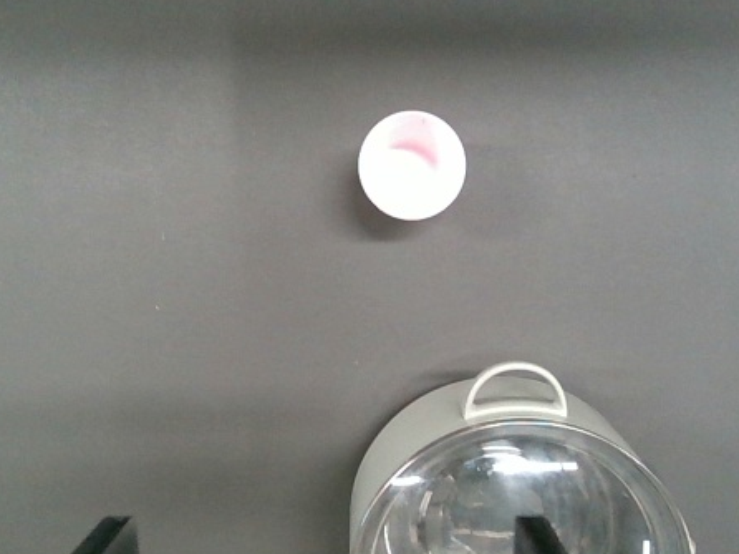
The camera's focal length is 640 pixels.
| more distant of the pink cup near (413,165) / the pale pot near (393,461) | The pink cup. |
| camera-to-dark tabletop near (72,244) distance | 56 centimeters. |
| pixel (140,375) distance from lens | 57 centimeters. |
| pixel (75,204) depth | 55 centimeters. |
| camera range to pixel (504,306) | 56 centimeters. |
